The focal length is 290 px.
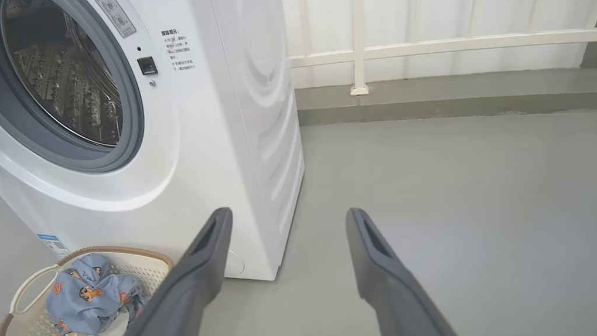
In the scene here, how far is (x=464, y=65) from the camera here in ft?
3.74

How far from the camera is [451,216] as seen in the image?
0.67 meters

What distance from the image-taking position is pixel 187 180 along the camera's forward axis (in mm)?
431

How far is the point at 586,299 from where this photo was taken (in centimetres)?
47.5

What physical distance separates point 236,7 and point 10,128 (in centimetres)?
43.7

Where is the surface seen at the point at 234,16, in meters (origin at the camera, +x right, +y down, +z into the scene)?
(-0.085, -0.202, 0.379)

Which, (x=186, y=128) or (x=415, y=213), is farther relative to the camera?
(x=415, y=213)

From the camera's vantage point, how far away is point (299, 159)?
0.80 metres

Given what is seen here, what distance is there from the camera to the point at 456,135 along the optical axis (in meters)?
0.94

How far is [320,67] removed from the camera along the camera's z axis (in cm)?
116.8

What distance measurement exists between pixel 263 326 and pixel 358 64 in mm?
907

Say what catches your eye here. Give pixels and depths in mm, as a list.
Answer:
- white railing (432, 46): 1020 mm

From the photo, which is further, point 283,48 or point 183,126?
point 283,48

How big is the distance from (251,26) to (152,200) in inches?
12.79

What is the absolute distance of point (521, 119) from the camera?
3.146 feet

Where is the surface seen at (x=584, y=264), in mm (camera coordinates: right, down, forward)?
(515, 173, 527)

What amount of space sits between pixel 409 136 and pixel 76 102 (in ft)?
3.02

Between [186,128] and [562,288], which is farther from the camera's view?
[562,288]
